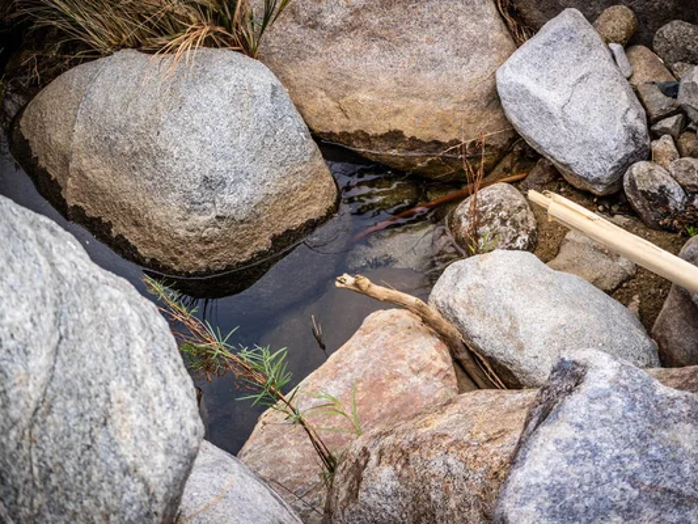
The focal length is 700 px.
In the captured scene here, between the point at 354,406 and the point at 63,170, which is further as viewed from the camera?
the point at 63,170

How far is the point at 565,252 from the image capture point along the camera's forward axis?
4266mm

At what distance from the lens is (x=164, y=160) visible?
4.03 meters

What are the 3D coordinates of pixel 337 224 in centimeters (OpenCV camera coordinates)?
(-8, -25, 463)

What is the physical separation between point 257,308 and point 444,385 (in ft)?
4.33

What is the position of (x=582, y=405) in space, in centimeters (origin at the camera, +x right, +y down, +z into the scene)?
(62, 38, 187)

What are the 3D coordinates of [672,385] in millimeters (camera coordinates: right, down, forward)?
(1151, 440, 2492)

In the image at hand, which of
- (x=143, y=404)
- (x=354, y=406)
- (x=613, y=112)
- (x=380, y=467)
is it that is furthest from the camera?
(x=613, y=112)

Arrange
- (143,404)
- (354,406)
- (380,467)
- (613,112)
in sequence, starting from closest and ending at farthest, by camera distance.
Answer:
(143,404) → (380,467) → (354,406) → (613,112)

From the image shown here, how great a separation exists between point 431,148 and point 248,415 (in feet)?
7.04

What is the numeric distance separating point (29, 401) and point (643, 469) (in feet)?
4.83

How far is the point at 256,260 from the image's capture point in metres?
4.35

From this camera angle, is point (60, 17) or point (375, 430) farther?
point (60, 17)

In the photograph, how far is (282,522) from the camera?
2.45 metres

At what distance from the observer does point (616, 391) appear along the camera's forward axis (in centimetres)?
190

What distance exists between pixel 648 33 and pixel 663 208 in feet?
4.42

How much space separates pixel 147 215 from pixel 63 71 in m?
1.66

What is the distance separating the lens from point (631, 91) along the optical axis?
4.41 m

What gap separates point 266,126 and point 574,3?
229 cm

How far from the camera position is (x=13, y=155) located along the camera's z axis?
15.6 ft

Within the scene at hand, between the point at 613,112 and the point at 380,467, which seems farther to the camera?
the point at 613,112

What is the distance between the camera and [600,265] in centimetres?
415

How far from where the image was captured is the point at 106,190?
4.23 metres
